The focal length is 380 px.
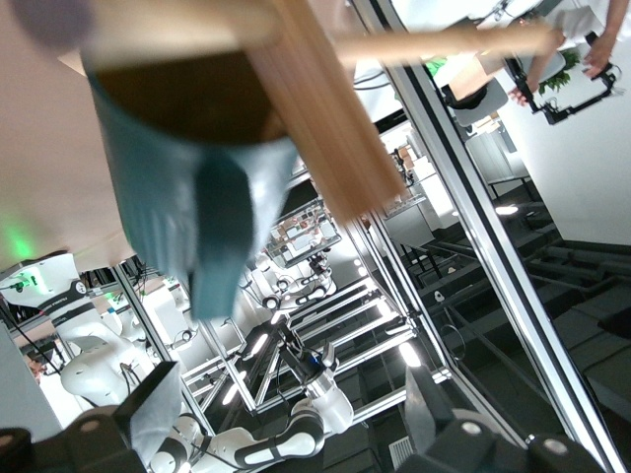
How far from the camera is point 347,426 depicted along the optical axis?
42.25 inches

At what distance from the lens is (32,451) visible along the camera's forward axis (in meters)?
0.101

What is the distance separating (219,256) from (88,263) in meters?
1.524

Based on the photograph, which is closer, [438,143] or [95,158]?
[438,143]

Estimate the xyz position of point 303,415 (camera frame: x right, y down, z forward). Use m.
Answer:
(-0.042, 0.476, 1.037)

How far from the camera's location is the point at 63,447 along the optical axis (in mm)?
99

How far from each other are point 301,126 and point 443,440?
94 millimetres

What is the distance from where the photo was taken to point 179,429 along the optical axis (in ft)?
3.642

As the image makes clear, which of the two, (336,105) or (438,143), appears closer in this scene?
(336,105)

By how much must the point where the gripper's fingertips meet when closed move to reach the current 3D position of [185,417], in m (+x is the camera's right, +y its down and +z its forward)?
(-0.392, 0.474, 0.987)

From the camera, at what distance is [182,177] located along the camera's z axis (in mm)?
120

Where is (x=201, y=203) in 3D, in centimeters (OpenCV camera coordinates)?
(-3.8, -1.2, 12.5)

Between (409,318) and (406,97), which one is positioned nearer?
(406,97)

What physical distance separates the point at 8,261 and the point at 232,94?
3.649ft

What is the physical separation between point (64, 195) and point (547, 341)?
872 millimetres

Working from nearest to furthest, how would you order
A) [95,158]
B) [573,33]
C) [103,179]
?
[95,158], [103,179], [573,33]

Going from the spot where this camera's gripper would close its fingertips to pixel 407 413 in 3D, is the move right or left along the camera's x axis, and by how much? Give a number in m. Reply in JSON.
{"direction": "right", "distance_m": 0.046}

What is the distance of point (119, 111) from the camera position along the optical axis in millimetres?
111

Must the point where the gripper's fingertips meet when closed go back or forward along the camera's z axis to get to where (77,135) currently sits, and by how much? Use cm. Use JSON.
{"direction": "forward", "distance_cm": 39.1}

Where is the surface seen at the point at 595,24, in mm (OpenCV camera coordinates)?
(1062, -828, 1454)

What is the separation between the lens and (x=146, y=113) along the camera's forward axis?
11.4 cm

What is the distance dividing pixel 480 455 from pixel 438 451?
0.035ft

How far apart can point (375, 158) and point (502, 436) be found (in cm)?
8.5

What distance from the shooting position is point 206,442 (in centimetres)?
110.0

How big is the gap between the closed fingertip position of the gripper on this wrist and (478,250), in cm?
45.6

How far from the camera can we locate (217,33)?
105 millimetres

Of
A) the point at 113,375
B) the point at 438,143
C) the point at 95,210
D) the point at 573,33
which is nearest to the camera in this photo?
the point at 438,143
